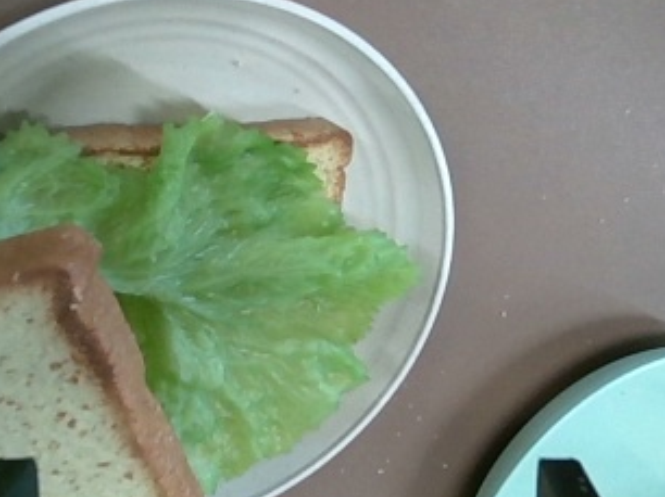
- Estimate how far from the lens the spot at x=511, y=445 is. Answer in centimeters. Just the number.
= 40.8
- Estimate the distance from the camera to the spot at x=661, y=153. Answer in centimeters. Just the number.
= 37.0
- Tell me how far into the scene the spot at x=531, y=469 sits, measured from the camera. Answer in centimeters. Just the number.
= 42.1
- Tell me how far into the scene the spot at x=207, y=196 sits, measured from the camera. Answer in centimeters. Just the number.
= 25.4
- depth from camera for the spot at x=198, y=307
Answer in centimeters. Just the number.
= 25.8
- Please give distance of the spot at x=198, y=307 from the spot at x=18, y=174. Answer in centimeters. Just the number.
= 6.5
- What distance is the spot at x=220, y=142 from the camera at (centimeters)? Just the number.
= 25.8
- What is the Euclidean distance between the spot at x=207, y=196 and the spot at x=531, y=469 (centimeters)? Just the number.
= 24.7
